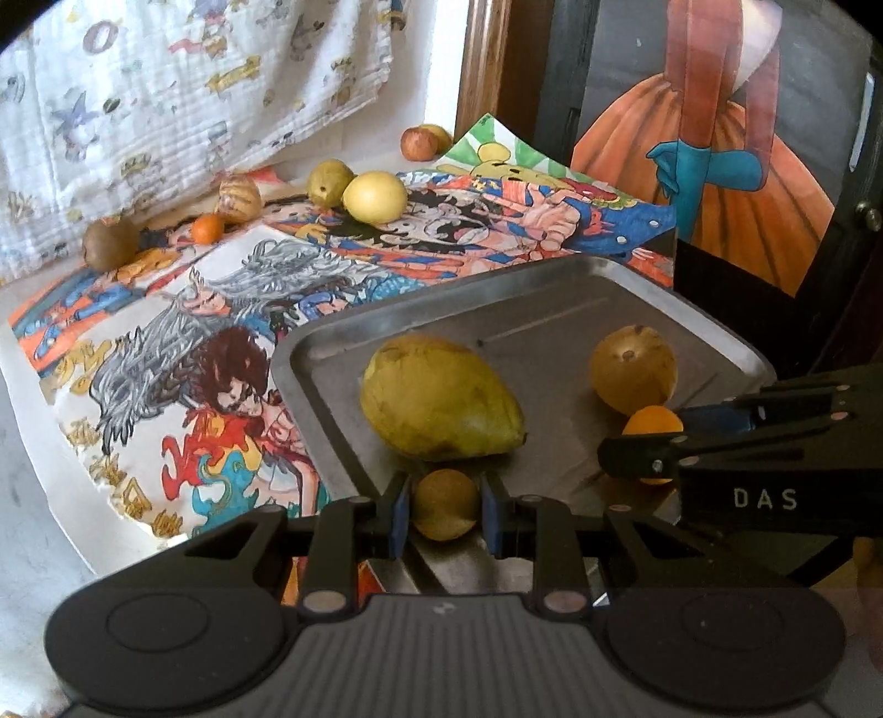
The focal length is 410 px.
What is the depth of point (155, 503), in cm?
14.5
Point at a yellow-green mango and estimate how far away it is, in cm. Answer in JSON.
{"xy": [442, 398], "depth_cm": 15.4}
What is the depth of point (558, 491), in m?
0.180
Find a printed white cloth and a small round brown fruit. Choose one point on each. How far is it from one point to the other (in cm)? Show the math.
Printed white cloth: at (166, 83), depth ≈ 24.5 cm
Small round brown fruit: at (445, 497), depth ≈ 14.2 cm
Difference across the image ≈ 42.8 cm
Depth difference = 24.5 - 14.2 = 10.3 cm
Distance = √(difference across the image² + depth difference²) = √(42.8² + 10.3²) = 44.0 cm
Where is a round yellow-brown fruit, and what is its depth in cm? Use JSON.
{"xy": [632, 368], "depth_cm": 19.1}
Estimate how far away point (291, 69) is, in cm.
37.3
